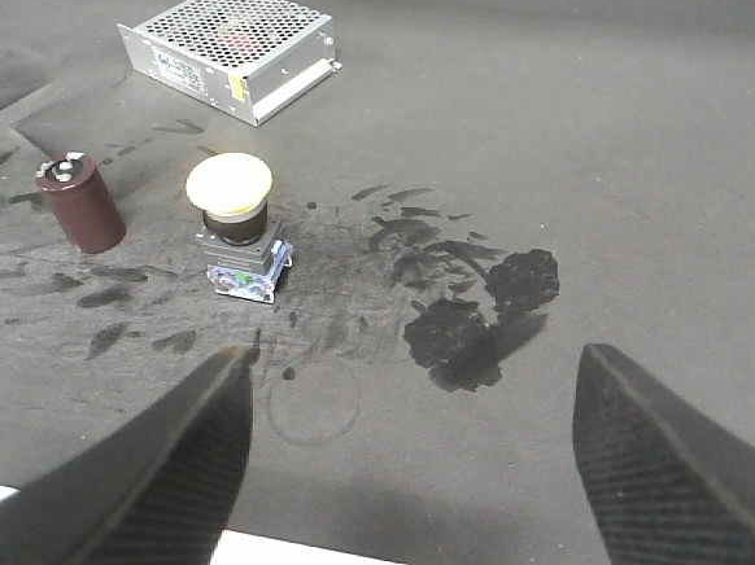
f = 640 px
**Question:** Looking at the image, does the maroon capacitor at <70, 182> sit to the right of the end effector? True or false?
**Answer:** false

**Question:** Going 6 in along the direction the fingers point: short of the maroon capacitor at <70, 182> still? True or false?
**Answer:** true

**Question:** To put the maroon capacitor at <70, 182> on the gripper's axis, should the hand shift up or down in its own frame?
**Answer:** down

